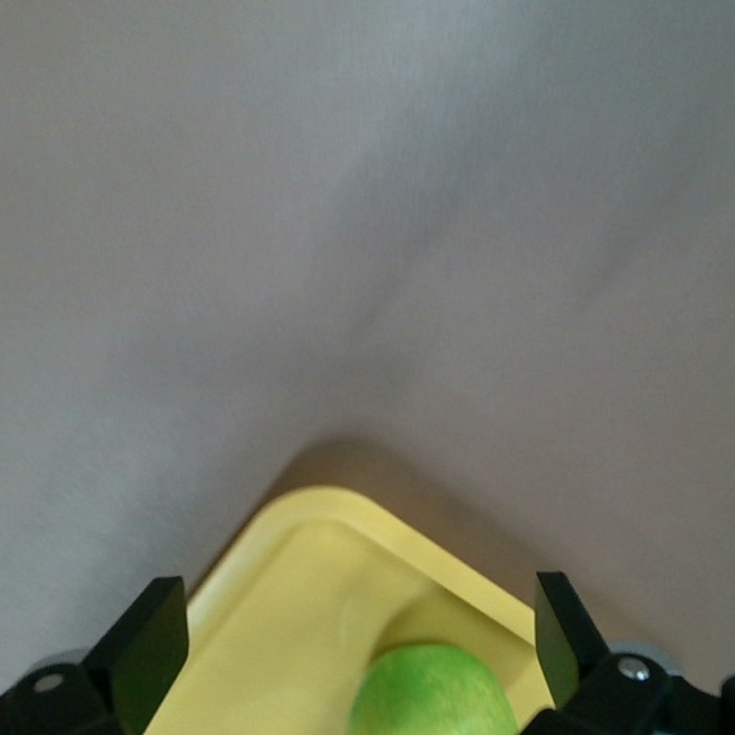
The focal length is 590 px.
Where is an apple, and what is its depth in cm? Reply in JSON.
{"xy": [421, 688], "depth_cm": 26.3}
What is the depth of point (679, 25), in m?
0.258
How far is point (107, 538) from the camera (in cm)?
27.9
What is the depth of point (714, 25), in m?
0.260
